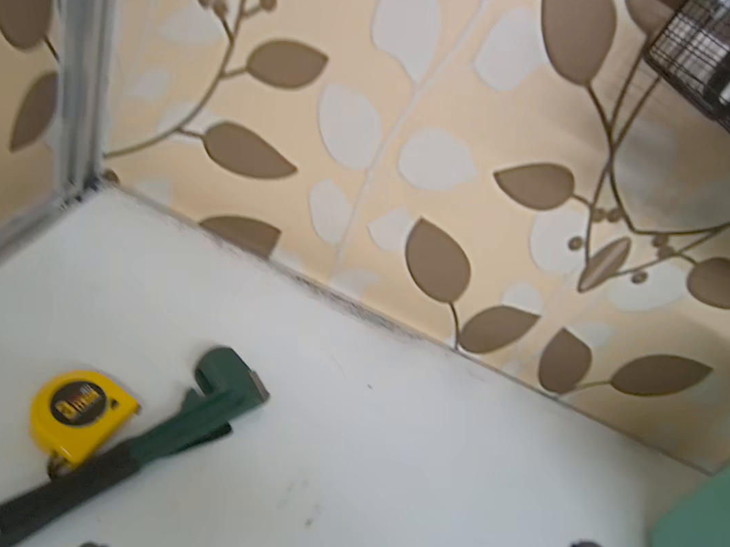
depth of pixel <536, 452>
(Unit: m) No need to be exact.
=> ~0.51 m.
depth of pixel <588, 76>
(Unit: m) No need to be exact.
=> ~0.46 m.
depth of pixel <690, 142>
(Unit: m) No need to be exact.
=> ~0.47 m.
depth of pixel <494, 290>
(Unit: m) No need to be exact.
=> ~0.57 m.
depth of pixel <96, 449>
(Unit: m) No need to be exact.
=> ~0.29 m.
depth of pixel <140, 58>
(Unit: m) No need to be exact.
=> ~0.49 m.
